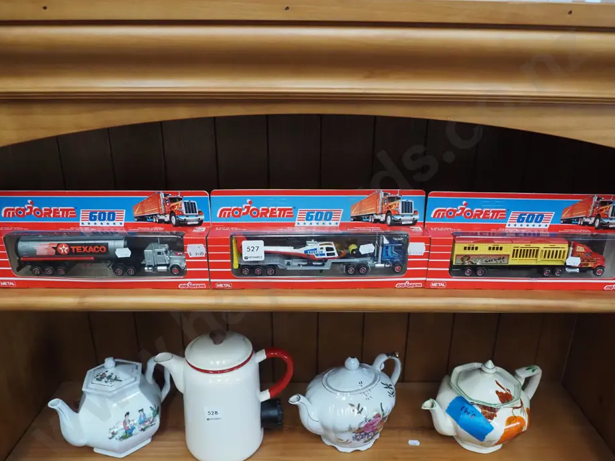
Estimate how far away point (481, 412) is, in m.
0.69
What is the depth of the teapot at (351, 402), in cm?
76.2
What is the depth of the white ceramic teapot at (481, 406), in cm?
75.7
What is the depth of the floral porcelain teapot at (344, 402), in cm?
76.2
